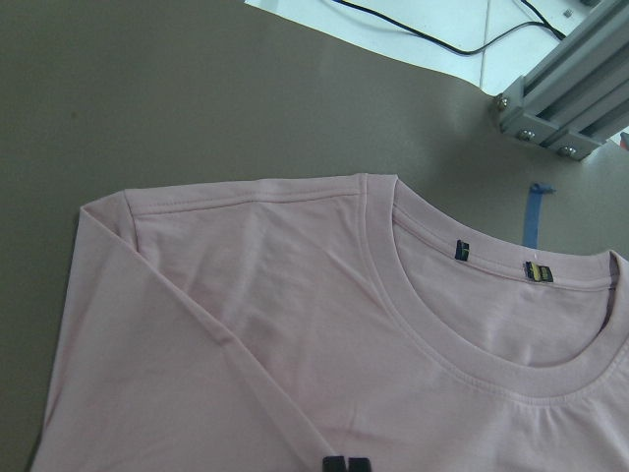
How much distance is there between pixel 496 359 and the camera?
0.849 feet

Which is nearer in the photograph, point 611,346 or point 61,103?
point 61,103

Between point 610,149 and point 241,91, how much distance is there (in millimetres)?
270

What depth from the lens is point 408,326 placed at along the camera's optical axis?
25.2cm

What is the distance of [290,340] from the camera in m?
0.234

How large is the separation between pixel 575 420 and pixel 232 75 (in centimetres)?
28.3

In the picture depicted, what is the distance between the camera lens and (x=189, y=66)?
0.887 feet

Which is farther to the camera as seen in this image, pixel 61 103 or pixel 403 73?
pixel 403 73

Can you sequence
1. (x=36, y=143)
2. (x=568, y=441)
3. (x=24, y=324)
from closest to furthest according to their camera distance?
(x=24, y=324) → (x=36, y=143) → (x=568, y=441)

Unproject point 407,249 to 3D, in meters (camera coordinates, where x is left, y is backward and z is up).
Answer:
(-0.054, -0.267, -0.006)

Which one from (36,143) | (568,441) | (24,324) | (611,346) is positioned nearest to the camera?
(24,324)

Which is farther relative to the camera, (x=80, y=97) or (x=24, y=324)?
(x=80, y=97)

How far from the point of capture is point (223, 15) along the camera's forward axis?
28.8 cm

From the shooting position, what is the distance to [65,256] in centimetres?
22.0

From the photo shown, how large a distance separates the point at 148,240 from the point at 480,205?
0.199m

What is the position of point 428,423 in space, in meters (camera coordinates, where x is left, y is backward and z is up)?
(-0.059, -0.237, -0.096)

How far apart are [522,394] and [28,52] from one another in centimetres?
33.2

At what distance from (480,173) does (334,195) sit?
103 mm

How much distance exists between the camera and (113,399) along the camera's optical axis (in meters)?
0.205

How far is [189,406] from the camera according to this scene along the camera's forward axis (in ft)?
0.696

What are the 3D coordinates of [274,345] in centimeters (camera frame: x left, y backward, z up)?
(2.0, -23.1, -5.4)

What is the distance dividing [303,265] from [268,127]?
0.282 ft

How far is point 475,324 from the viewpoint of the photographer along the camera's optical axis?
263 mm
